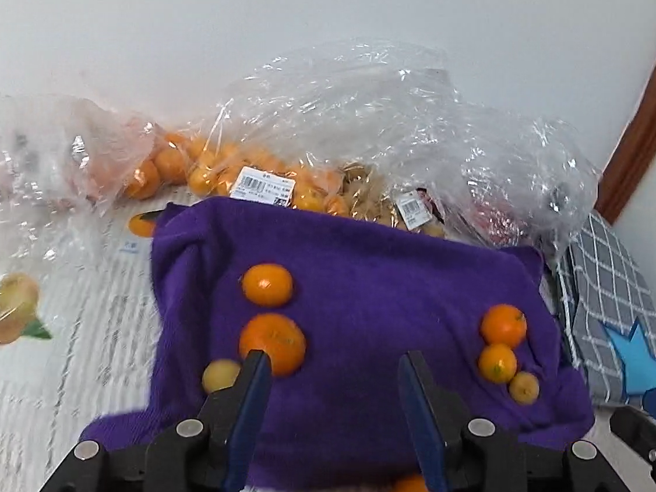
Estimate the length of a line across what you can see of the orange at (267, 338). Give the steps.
Physical size ≈ 4.2 cm
Edges: (244, 327), (304, 358)
Size in pixels = sqrt((304 - 244)^2 + (358 - 327)^2) = 68 px
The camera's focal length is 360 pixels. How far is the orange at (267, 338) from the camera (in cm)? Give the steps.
Depth = focal length * physical size / size in pixels = 360 * 4.2 / 68 = 22.2 cm
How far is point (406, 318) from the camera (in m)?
0.298
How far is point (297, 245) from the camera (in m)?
0.313
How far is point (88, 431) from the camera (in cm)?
14.2
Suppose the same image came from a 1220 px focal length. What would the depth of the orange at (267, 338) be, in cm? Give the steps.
Depth = focal length * physical size / size in pixels = 1220 * 4.2 / 68 = 75.4 cm
